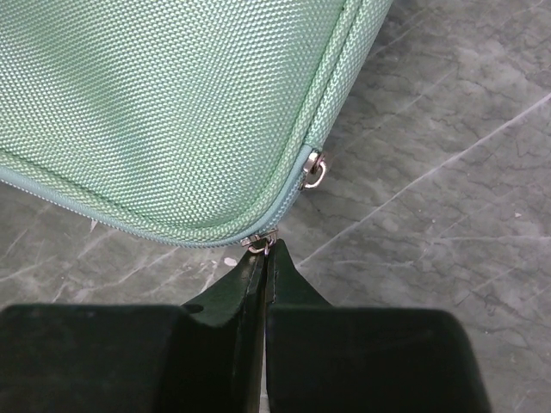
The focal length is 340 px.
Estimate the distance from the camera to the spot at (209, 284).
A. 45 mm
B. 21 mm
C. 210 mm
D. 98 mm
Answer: C
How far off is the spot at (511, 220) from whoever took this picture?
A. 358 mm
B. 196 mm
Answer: B
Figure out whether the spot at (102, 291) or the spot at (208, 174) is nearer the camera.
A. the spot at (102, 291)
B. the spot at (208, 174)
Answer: B
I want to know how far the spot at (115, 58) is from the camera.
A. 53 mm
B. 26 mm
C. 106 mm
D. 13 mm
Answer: C
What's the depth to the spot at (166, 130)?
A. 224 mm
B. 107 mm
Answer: B
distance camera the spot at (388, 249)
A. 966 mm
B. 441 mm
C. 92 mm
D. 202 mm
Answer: D
